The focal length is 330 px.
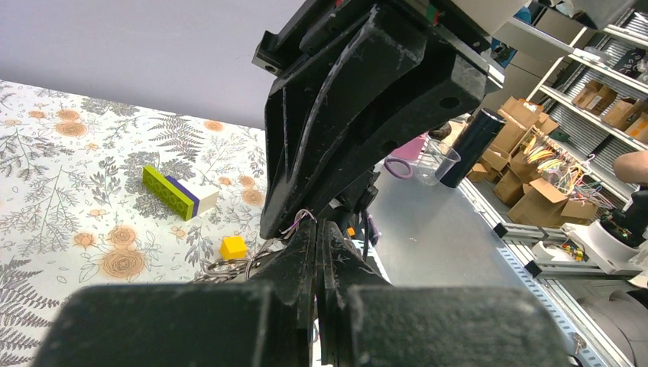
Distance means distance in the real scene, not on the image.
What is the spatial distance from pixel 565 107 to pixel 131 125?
14.283 ft

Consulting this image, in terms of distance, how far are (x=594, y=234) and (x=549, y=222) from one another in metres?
2.116

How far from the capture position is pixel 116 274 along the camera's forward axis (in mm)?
369

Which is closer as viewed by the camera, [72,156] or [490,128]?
[72,156]

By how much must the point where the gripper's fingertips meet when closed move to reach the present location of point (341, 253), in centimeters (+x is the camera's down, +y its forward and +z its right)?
(0.1, -5.0, 0.7)

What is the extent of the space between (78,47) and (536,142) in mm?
3765

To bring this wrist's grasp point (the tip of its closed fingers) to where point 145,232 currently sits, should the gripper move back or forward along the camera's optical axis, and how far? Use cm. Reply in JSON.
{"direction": "forward", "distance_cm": 27.5}

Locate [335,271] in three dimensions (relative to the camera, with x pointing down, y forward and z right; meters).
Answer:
(0.022, 0.086, 0.002)

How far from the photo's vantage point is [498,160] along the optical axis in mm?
3368

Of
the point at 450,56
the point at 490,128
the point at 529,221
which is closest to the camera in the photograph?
the point at 450,56

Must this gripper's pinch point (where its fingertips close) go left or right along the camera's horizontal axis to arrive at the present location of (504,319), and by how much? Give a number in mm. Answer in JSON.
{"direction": "right", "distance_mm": 19}

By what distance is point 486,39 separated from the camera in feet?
0.403

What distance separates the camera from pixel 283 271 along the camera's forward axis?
0.278ft

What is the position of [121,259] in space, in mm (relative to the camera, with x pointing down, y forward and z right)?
(86, 384, -241)

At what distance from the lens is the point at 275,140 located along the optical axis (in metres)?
0.182

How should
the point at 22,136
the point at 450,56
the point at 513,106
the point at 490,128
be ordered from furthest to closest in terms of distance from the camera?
the point at 513,106 → the point at 490,128 → the point at 22,136 → the point at 450,56

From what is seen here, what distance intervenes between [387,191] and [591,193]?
294.9 cm

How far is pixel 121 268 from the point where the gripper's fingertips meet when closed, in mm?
333

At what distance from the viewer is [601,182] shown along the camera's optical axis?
2940 millimetres

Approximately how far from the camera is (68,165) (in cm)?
46.0

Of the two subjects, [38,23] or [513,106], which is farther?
[513,106]

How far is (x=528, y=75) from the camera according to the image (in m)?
3.904

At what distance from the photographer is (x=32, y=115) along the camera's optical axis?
1.663ft

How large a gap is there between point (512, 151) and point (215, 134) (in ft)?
11.595

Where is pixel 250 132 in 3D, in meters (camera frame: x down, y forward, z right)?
(-0.118, 0.713, -0.163)

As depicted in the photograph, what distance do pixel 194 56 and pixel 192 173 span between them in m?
0.248
